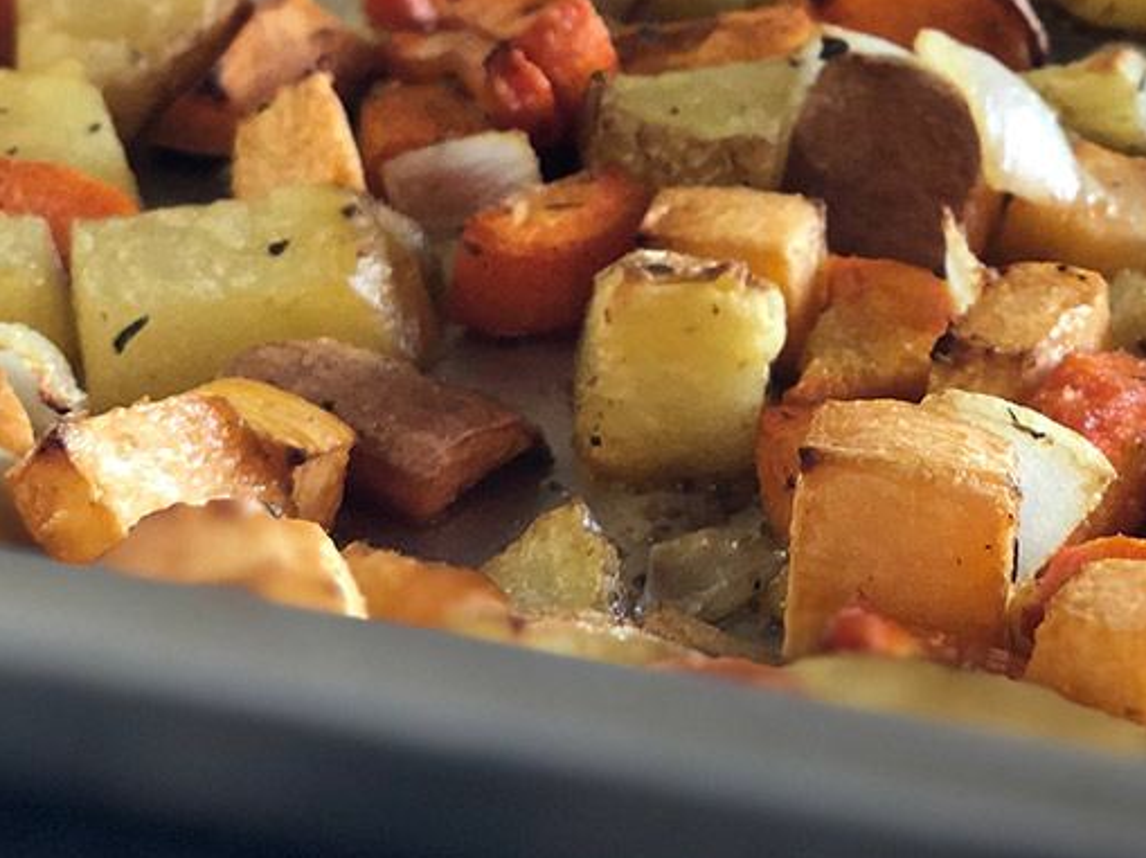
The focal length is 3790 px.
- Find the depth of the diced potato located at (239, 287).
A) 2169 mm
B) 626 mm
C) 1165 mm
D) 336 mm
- D
